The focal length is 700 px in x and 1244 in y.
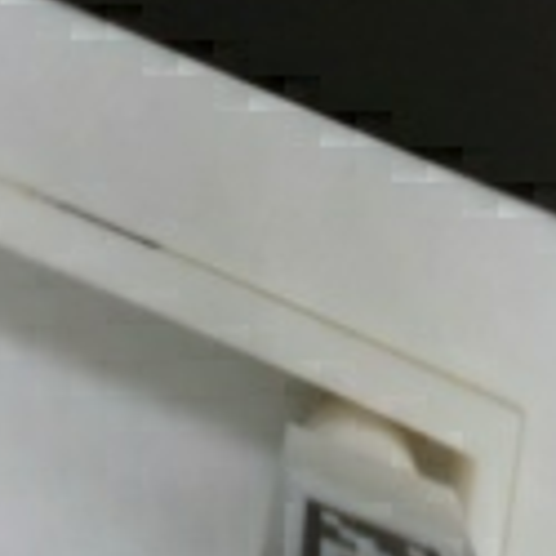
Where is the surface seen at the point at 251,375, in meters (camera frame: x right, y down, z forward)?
(-0.006, 0.012, 0.153)

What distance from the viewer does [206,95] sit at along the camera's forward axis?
4.98 inches

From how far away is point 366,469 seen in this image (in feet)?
0.394

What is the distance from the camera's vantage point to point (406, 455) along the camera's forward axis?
128 millimetres

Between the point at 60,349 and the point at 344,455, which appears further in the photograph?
the point at 60,349

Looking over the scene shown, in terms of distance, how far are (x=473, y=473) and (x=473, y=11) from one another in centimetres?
5.9

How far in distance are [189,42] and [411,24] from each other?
0.049m

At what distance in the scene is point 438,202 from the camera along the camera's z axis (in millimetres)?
124

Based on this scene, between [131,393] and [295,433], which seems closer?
[295,433]

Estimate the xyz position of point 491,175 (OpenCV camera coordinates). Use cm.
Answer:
(4.7, -1.3, 15.1)

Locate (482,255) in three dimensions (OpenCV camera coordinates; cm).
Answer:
(3.7, -0.2, 12.3)

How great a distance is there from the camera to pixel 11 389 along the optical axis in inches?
6.25

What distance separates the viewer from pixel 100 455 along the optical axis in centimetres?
15.7

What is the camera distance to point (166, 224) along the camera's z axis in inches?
5.04

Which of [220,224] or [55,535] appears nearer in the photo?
[220,224]

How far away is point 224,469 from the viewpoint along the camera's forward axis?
0.507 ft

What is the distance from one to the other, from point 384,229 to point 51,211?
6.0 cm

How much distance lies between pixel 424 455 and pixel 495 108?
49 millimetres

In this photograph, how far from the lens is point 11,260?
158 millimetres

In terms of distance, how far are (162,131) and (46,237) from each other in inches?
0.93

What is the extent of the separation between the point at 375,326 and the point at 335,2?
0.048 metres
